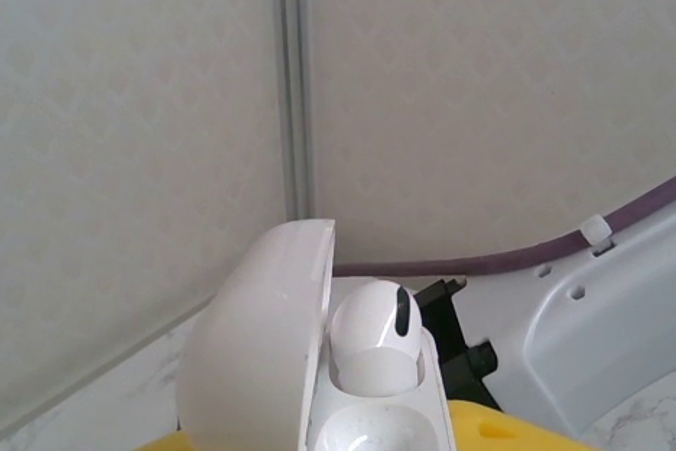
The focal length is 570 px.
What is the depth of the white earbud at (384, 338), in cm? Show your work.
True size: about 1.4 cm
Endpoints: (331, 338), (421, 338)
Size in the image = 421 - 331 = 90 px
Depth = focal length * true size / size in the image = 570 * 1.4 / 90 = 8.9 cm
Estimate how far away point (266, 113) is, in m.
0.81
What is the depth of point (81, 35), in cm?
53.3
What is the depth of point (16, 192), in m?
0.52
